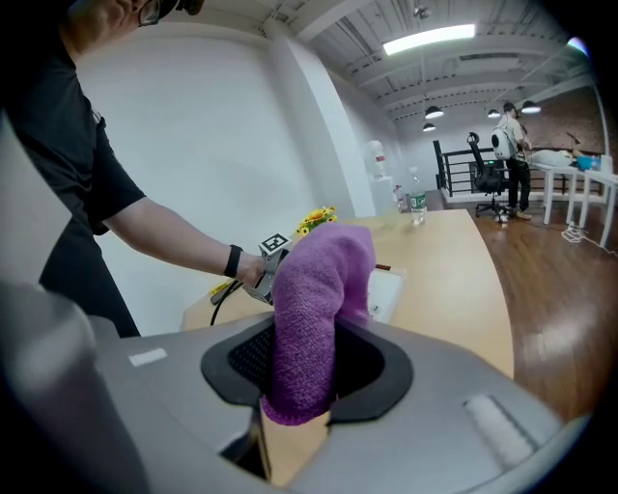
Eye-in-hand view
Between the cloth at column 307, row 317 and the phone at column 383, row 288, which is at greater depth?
the phone

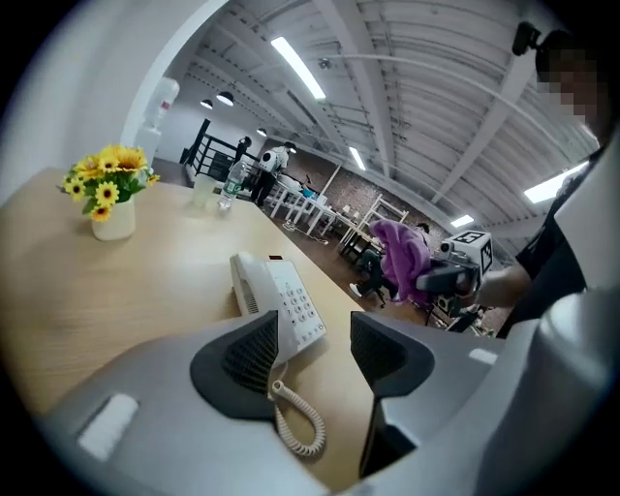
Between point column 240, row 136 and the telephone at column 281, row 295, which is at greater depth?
point column 240, row 136

